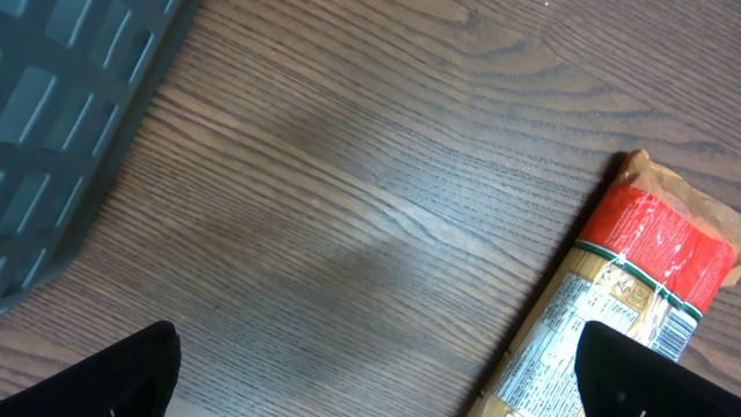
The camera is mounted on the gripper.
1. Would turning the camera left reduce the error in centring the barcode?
no
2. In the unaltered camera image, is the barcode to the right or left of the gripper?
right
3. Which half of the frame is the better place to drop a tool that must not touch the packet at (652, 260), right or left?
left
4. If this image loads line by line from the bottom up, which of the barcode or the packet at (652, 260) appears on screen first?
the barcode
